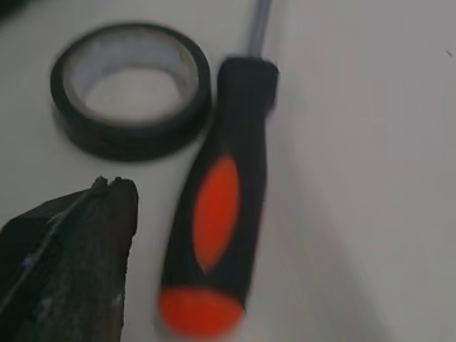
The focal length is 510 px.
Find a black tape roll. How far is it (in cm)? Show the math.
Position in the image: (110, 49)
Opposite edges: (52, 95), (209, 88)
Size in pixels = √((209 - 52)² + (95 - 88)²) = 157 px
True size ≈ 5.0 cm
Depth = focal length · true size / size in pixels = 510 · 5.0 / 157 = 16.2 cm
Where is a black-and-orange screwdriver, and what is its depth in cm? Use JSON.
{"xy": [213, 239], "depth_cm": 13.2}
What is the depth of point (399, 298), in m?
0.145
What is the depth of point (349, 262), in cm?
15.1
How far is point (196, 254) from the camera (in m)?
0.130
